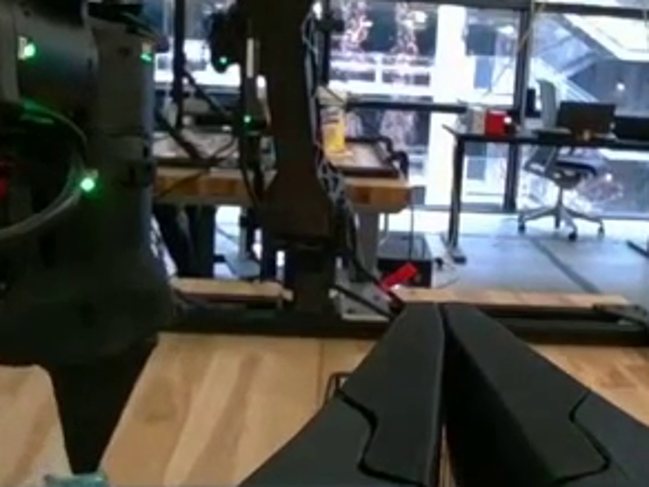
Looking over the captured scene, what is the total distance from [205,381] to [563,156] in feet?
13.569

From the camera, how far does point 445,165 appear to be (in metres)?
4.521

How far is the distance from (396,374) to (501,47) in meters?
4.594

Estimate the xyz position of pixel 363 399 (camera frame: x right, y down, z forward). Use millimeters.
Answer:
(4, 16, 75)

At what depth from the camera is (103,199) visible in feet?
1.052

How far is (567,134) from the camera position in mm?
3989

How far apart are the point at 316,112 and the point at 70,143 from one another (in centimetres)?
33.4

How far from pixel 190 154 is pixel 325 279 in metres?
1.245

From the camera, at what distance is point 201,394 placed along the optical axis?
2.001 ft

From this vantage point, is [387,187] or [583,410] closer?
[583,410]

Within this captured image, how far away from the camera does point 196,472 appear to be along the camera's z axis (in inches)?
19.57

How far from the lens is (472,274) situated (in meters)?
3.673

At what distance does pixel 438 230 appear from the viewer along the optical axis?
4325 mm

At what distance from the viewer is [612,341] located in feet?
2.431

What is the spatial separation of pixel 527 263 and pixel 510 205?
74.8 cm

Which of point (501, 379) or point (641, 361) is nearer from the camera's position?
point (501, 379)

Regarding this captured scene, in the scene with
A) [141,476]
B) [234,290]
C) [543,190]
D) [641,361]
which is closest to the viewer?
[141,476]

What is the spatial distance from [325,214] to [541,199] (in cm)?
408.2

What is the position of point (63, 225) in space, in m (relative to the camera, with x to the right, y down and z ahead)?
(-0.110, -0.008, 0.317)

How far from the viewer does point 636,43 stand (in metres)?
4.358

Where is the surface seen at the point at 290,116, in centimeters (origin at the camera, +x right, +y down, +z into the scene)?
(-2.8, -10.8, 61.6)

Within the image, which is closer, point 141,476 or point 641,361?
point 141,476

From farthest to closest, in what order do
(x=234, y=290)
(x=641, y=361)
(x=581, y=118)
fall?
(x=581, y=118) → (x=234, y=290) → (x=641, y=361)
